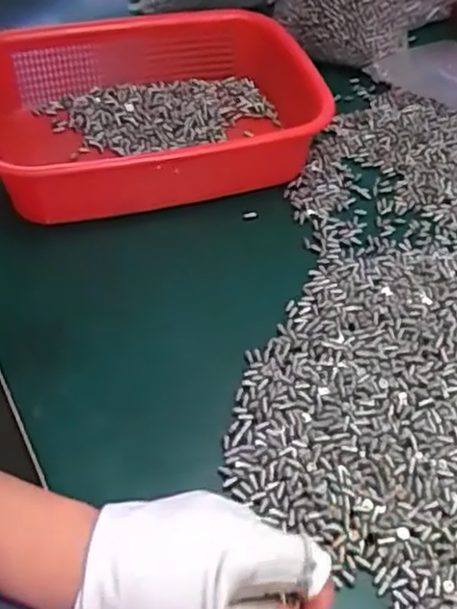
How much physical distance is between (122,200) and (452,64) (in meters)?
0.381

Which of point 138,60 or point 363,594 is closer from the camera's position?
point 363,594

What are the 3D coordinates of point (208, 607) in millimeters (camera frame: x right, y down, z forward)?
(-8, 132, 318)

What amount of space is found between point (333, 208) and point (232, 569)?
0.344m

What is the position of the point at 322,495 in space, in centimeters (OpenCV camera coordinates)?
(5.6, 11.1, 41.5)

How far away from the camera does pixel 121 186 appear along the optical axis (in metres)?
0.530

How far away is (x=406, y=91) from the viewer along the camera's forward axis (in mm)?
680

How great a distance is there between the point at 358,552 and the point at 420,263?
238 millimetres

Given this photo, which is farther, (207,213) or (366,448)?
(207,213)

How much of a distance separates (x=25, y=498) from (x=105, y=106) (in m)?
0.390

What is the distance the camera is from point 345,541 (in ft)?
1.314

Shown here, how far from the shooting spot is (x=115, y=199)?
0.544m

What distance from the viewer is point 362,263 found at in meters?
0.542

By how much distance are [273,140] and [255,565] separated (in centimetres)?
32.3

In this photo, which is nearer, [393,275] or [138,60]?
[393,275]

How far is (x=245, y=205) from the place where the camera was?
0.586 m

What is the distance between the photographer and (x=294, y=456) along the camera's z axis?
432 mm

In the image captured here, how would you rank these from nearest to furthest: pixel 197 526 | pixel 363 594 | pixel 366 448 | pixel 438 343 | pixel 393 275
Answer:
pixel 197 526, pixel 363 594, pixel 366 448, pixel 438 343, pixel 393 275

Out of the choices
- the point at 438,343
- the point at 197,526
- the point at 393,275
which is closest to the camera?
the point at 197,526

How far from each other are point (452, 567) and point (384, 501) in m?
0.050

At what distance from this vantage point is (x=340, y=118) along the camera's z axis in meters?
0.655

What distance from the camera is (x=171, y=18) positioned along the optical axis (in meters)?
0.640

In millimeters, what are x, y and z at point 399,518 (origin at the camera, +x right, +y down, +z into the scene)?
(98, 122, 404)
